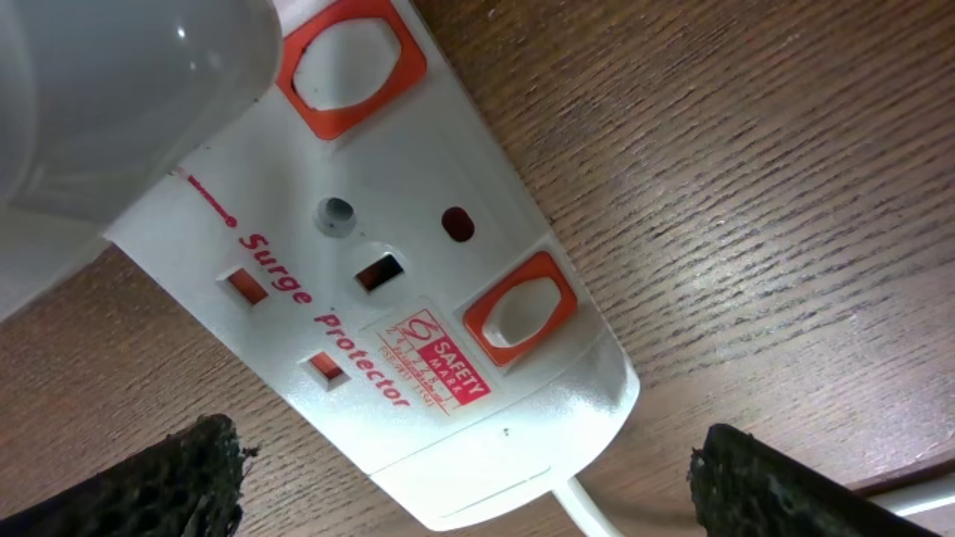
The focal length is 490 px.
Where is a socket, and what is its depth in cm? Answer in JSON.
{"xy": [405, 284], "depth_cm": 9.0}
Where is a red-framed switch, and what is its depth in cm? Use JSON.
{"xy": [515, 308], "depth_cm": 9.5}
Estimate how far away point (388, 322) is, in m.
0.093
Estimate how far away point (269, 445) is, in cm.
14.3
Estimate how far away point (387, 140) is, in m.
0.079
